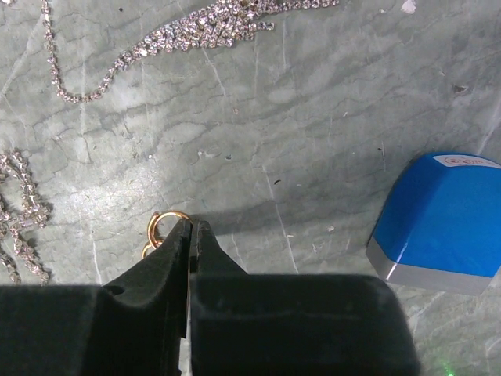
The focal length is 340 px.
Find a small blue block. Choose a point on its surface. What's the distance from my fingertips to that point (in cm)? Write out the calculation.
Where the fingertips would meet: at (194, 229), depth ≈ 14.9 cm
Small blue block: at (452, 218), depth ≈ 12.2 cm
Ahead = object depth - fingertip depth = 12.2 - 14.9 = -2.7 cm
Right of the fingertips ≈ 9.5 cm
Down from the fingertips ≈ -0.7 cm
Total distance = √(ahead² + right² + down²) = √((-2.7)² + 9.5² + (-0.7)²) = 9.9 cm
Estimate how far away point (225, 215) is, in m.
0.149
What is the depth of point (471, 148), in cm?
13.1
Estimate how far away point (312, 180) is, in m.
0.140
